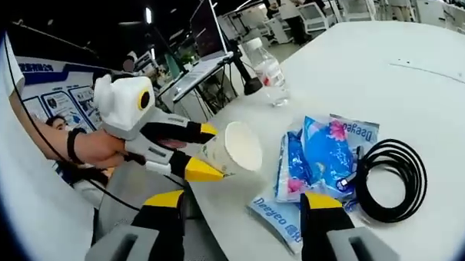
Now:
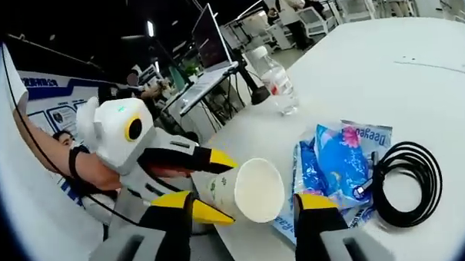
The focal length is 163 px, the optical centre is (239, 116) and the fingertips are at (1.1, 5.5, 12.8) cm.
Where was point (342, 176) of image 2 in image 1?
[326, 167]
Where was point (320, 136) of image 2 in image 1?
[308, 127]
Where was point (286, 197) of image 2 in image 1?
[270, 184]
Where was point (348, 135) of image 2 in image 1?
[335, 129]
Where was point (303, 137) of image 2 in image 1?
[291, 127]
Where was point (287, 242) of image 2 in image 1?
[270, 228]
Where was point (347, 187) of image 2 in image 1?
[331, 179]
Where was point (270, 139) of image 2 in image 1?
[259, 128]
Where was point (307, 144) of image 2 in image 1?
[294, 135]
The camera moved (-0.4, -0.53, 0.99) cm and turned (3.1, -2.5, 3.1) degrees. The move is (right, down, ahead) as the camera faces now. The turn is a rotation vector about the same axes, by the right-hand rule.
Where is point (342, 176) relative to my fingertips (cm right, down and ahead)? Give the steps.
In image 1: (326, 167)
Lens distortion: too large to triangulate
Depth by eye ≈ 17.4 cm
Right of the camera ≈ 13.7 cm
Down from the camera ≈ 7.9 cm
From the fingertips = (right, down, depth) − fingertips = (13.7, 7.9, 17.4) − (1.1, 5.5, 12.8) = (12.6, 2.4, 4.6) cm
Between the fingers? no
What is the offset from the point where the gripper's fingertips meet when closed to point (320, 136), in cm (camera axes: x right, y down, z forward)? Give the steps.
In image 1: (308, 127)
Lens distortion: small
With the camera's turn undone = (308, 127) rotated by (-3.1, 2.5, -3.1) degrees = (318, 132)
Parallax in y = 132 − 136 = -4 px, too small to triangulate
Depth by eye ≈ 22.8 cm
Right of the camera ≈ 12.6 cm
Down from the camera ≈ 3.0 cm
From the fingertips = (right, down, depth) − fingertips = (12.6, 3.0, 22.8) − (1.1, 5.5, 12.8) = (11.5, -2.5, 10.0) cm
Between the fingers? no
